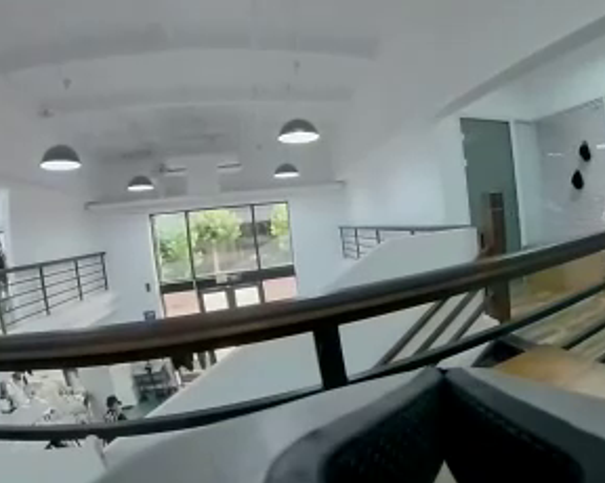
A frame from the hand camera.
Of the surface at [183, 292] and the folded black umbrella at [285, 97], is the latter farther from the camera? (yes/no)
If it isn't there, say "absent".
absent
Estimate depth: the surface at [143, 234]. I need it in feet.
24.3 ft
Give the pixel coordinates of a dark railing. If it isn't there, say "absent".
[248, 355]
